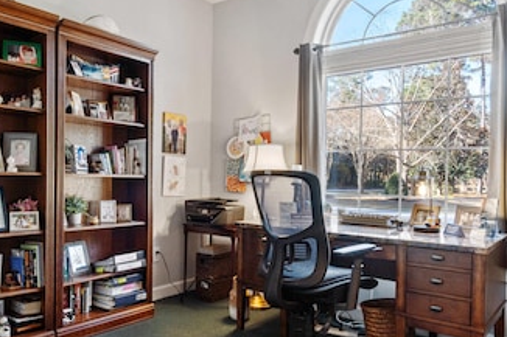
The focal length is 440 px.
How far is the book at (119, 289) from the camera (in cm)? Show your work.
Edge pixels: (94, 289), (145, 289)
Real size ~ 36.6 cm
Apparent size = 145 - 94 = 51 px
Distance from the camera = focal length * real size / apparent size = 440 * 36.6 / 51 = 315.8 cm
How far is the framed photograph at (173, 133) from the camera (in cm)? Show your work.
Edge pixels: (174, 113), (174, 154)
Real size ~ 36.9 cm
Apparent size = 154 - 113 = 41 px
Distance from the camera = focal length * real size / apparent size = 440 * 36.9 / 41 = 396.0 cm
